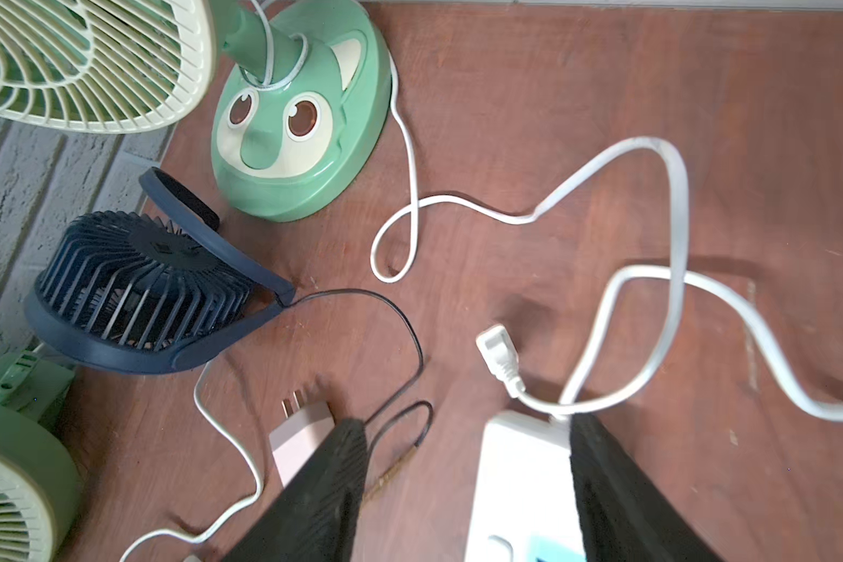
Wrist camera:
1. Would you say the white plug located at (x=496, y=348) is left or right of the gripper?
right
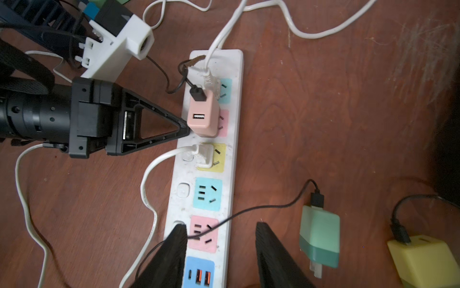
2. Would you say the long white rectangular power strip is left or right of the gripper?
left
